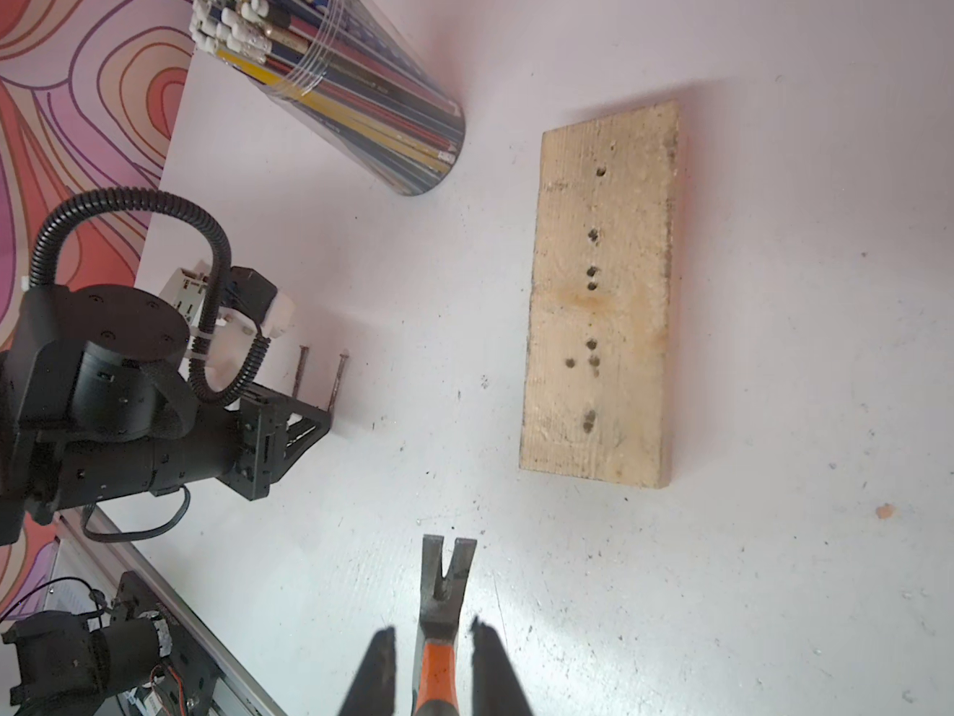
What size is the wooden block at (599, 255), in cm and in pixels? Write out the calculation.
Physical size ≈ 20.0 cm
Opposite edges: (593, 478), (604, 118)
Size in pixels = √((604 − 593)² + (478 − 118)²) = 360 px
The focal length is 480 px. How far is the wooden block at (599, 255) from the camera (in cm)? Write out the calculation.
Depth = focal length × physical size ÷ size in pixels = 480 × 20.0 ÷ 360 = 26.7 cm
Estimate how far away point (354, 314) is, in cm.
44.0
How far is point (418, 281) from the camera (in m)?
0.404
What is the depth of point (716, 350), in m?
0.280
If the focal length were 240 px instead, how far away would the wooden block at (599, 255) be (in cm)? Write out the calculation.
Depth = focal length × physical size ÷ size in pixels = 240 × 20.0 ÷ 360 = 13.3 cm
